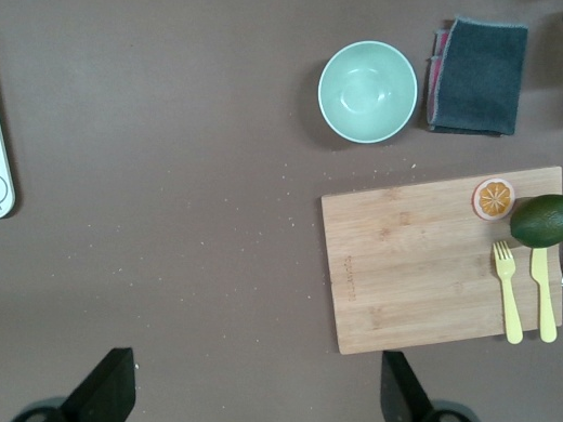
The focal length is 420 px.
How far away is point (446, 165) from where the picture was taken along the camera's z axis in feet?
1.87

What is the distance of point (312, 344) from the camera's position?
62.8 centimetres

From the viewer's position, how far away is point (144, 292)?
0.62m

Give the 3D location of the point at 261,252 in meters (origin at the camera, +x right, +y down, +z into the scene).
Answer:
(-0.028, 0.060, 0.602)

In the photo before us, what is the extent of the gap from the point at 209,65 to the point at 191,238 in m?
0.24

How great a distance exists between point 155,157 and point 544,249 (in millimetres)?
554

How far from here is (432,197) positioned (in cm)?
56.7

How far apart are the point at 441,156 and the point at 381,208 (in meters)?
0.11

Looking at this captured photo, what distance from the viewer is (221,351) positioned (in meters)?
0.63

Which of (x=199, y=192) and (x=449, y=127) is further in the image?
(x=199, y=192)

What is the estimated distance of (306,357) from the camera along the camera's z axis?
0.63m

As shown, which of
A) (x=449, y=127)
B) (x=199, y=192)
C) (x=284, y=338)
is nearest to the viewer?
(x=449, y=127)

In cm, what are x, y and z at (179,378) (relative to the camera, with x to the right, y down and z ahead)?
(-15.7, 25.7, 64.5)

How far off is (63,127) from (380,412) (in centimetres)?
62.8

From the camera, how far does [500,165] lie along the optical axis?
0.57 m

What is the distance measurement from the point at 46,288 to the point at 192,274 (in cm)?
21.9

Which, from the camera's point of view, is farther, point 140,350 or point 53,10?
point 140,350

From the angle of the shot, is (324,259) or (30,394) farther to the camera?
(30,394)

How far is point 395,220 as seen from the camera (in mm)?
574

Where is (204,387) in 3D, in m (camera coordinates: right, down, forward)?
(-0.119, 0.273, 0.648)

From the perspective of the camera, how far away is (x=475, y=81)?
1.732 ft

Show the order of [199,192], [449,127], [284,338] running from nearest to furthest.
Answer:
1. [449,127]
2. [199,192]
3. [284,338]

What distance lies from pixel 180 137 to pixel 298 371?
387mm
